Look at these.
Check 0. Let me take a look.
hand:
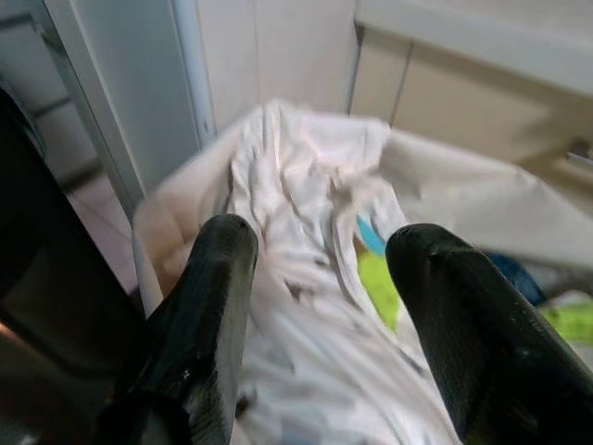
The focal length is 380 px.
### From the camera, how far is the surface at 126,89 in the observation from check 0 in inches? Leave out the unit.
13.4

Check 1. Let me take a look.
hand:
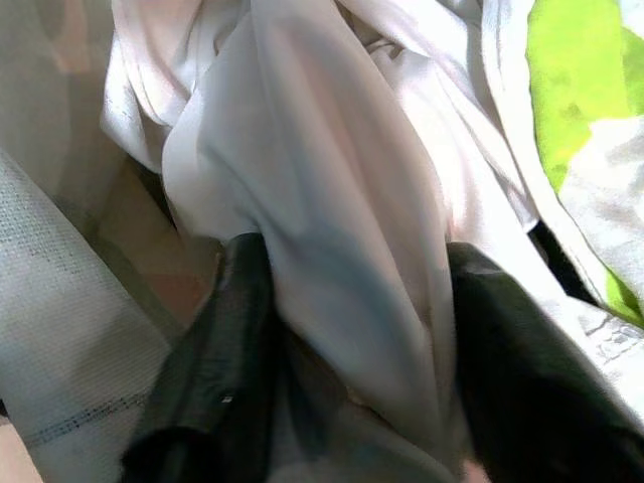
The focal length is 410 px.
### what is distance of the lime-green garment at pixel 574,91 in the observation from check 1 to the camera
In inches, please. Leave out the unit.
3.8

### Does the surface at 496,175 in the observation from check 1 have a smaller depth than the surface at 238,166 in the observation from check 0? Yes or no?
Yes.

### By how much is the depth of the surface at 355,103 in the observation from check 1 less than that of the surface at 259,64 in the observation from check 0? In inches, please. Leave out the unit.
9.2

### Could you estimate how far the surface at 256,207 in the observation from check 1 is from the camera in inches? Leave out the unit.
3.4

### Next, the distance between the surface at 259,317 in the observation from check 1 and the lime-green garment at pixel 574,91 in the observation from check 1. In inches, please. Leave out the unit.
3.6

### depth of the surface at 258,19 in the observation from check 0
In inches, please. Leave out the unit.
11.0

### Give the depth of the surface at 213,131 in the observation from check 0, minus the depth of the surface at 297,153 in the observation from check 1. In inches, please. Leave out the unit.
9.2

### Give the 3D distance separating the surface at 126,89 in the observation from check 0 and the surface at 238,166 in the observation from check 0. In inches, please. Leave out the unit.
5.8

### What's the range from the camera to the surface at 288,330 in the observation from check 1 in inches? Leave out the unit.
2.9

